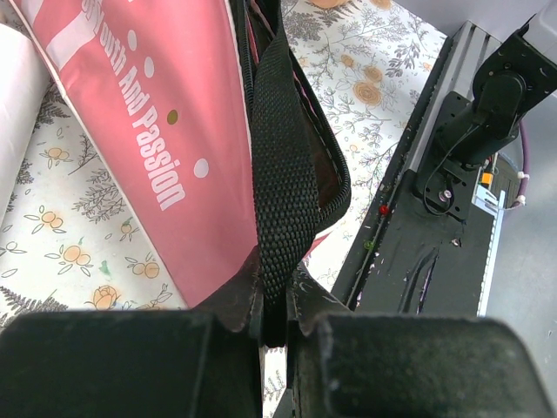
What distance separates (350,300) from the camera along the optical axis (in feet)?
1.03

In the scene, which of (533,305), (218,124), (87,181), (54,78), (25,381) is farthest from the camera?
(533,305)

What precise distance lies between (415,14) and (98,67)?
1.939 ft

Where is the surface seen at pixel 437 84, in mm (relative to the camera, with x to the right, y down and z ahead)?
(228, -184, 487)

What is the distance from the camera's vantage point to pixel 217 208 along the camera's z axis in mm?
169

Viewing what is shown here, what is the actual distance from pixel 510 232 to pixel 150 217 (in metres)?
0.41

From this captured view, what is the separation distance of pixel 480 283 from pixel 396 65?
0.31 meters

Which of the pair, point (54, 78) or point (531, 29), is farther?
point (531, 29)

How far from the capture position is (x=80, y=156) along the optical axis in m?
0.29

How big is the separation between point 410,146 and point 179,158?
0.33m

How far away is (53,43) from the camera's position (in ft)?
0.81

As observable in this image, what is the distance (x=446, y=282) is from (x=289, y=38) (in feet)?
1.14

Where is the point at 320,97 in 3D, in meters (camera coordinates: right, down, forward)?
(0.049, -0.139, 0.408)

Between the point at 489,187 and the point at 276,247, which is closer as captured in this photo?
the point at 276,247

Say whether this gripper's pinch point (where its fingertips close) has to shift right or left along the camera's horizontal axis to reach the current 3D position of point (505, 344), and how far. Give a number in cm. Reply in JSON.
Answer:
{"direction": "right", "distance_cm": 2.3}

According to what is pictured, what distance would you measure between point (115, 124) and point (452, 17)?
63.2 centimetres

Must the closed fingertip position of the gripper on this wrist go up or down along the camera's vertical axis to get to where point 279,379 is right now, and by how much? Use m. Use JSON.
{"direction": "down", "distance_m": 0.111}

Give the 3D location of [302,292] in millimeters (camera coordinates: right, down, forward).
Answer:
(6, 22, 94)

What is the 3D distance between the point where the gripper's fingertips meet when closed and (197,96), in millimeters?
95

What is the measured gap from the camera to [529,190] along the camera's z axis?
0.44 m

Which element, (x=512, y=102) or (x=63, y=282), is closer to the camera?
(x=63, y=282)

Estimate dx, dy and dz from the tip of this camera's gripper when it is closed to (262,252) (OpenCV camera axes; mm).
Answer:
(-3, -7, -45)

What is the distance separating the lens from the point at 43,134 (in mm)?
293

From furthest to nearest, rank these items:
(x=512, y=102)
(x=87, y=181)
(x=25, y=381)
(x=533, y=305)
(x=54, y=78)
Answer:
1. (x=533, y=305)
2. (x=512, y=102)
3. (x=87, y=181)
4. (x=54, y=78)
5. (x=25, y=381)

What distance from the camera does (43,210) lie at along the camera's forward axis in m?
0.27

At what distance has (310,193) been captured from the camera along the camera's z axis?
0.376 feet

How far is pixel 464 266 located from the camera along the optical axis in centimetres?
35.7
